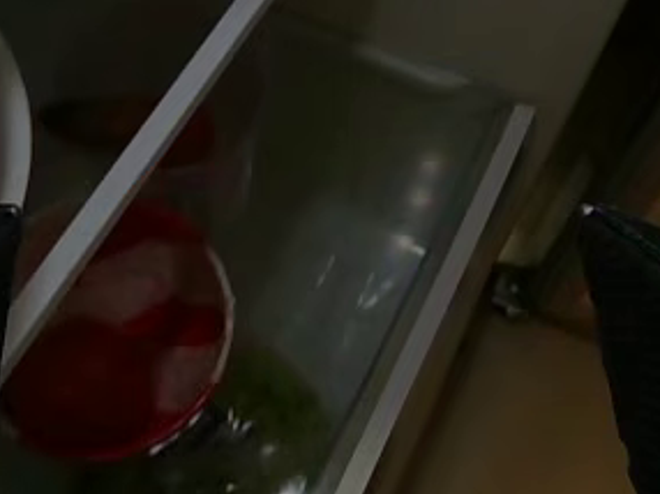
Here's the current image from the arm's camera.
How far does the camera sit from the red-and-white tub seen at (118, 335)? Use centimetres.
Approximately 45.1 cm
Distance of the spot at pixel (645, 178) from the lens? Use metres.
Approximately 0.604 m
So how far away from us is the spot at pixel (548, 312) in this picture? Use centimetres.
Approximately 87.7 cm
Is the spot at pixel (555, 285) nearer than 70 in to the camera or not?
Yes
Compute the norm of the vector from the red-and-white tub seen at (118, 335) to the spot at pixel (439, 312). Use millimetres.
Approximately 172 mm
